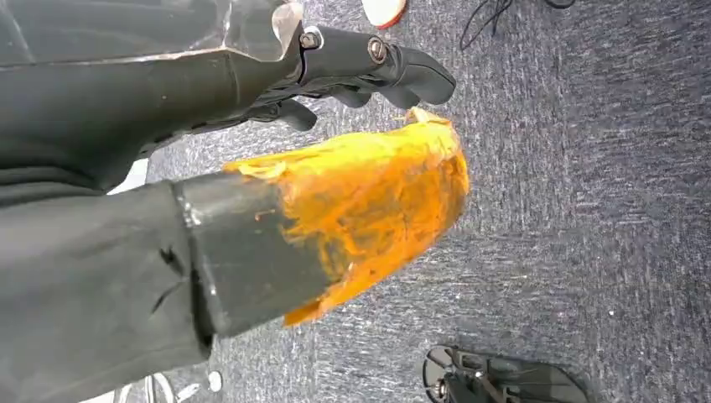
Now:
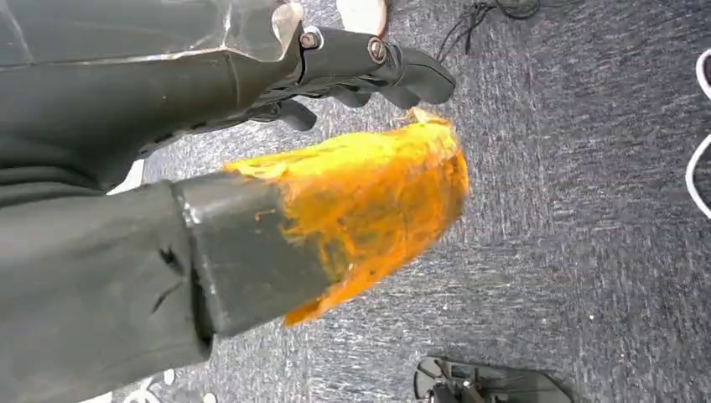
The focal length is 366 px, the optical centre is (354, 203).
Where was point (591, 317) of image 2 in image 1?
[611, 313]
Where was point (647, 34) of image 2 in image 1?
[691, 18]
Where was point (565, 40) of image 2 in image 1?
[599, 23]
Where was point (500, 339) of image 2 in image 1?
[514, 331]
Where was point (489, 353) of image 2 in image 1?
[501, 344]
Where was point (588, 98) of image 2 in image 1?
[620, 85]
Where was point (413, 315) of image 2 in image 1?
[425, 303]
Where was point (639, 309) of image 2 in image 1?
[663, 307]
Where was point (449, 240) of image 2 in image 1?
[465, 229]
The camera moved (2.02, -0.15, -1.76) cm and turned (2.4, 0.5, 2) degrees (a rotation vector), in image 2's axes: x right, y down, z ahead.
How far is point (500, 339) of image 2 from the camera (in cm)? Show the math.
In image 1: (514, 331)
Lens distortion: small
Corrected for the turn = (514, 331) rotated by (-2.4, -0.5, -2) degrees = (517, 342)
Parallax in x = 517 - 500 = 17 px
Pixels from centre = 517 - 354 = 163 px
Depth = (focal length · move right - pixels from centre · move ahead) / parallax = (366 · 2.02 - 163 · (-1.76)) / 17 = (739.32 - (-286.88)) / 17 = 1026.2 / 17 = 60.4 cm
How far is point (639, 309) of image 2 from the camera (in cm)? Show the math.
In image 1: (663, 307)
Lens distortion: small
Corrected for the turn = (663, 307) rotated by (-2.4, -0.5, -2) degrees = (665, 312)
Parallax in x = 665 - 639 = 26 px
Pixels from centre = 665 - 354 = 311 px
Depth = (focal length · move right - pixels from centre · move ahead) / parallax = (366 · 2.02 - 311 · (-1.76)) / 26 = (739.32 - (-547.36)) / 26 = 1286.68 / 26 = 49.5 cm
